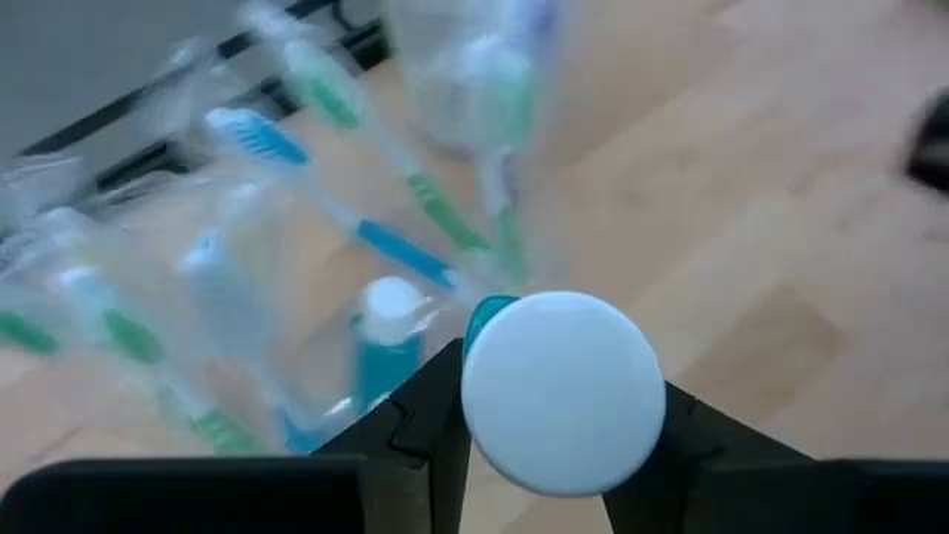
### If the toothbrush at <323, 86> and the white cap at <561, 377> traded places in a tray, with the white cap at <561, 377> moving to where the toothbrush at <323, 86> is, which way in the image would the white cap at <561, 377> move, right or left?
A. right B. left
B.

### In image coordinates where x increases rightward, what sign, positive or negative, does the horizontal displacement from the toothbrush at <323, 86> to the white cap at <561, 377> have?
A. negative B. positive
B.

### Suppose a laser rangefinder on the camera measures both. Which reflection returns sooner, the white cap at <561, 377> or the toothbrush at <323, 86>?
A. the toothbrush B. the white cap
B.

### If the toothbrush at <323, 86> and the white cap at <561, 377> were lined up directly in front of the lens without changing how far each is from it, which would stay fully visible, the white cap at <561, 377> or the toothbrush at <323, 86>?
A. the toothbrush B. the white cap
B.

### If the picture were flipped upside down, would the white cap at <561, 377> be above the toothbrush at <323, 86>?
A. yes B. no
A.

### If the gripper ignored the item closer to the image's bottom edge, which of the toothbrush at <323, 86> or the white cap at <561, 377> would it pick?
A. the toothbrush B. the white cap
A.

